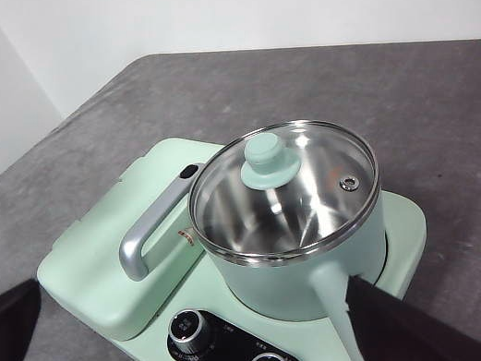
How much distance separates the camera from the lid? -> 32.5 cm.
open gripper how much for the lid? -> 10.2 cm.
